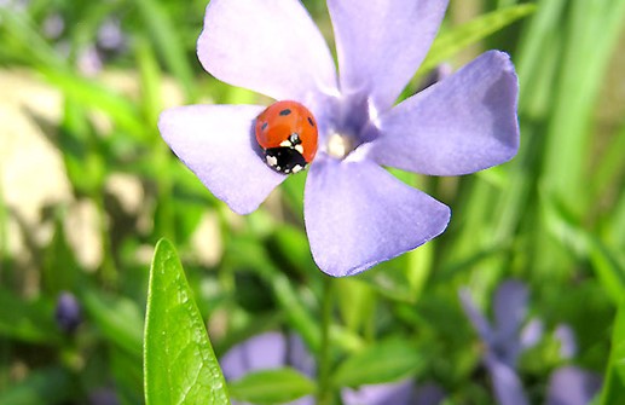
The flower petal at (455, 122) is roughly 0.010m across.
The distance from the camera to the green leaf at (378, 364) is 0.172m.
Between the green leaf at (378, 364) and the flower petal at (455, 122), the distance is 0.052m.
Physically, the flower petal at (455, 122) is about 0.016m in length.
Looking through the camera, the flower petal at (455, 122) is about 0.131m away.
